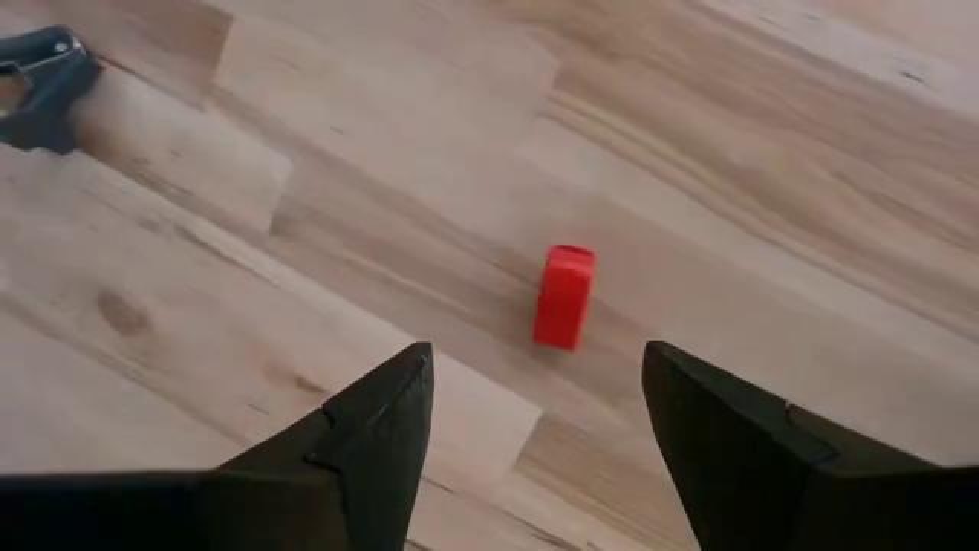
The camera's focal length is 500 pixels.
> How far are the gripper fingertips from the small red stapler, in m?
0.073 m.
